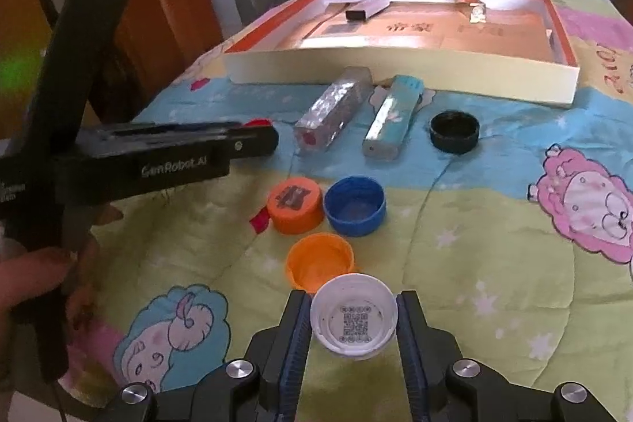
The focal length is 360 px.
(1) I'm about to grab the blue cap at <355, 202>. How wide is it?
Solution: 3.1 cm
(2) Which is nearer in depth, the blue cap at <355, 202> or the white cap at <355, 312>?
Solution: The white cap
